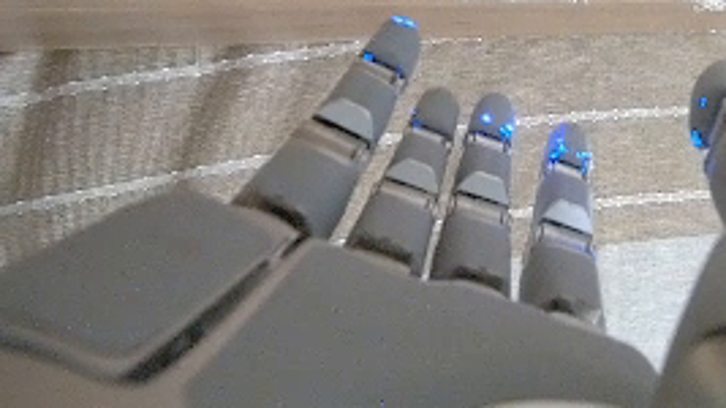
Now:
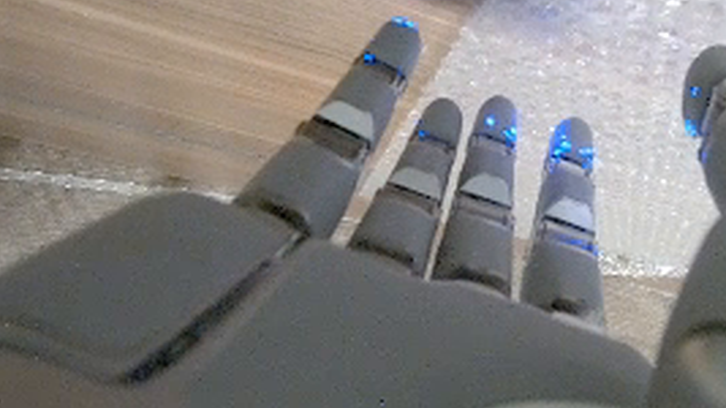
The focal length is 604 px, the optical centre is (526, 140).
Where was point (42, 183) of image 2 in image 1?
[111, 87]
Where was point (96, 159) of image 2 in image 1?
[153, 48]
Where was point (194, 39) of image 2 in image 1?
out of view
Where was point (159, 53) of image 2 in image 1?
out of view
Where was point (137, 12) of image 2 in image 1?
out of view
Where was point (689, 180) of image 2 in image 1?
out of view
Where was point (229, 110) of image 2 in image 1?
out of view
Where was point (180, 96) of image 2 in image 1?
out of view
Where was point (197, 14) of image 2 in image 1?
out of view
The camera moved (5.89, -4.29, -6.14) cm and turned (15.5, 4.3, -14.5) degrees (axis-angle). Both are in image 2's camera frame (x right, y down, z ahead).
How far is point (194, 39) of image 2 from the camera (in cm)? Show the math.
Same point in image 1: out of view, so can't triangulate
Depth by eye ≈ 30.5 cm
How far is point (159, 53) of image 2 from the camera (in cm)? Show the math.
Same point in image 1: out of view, so can't triangulate
Depth by eye ≈ 33.2 cm
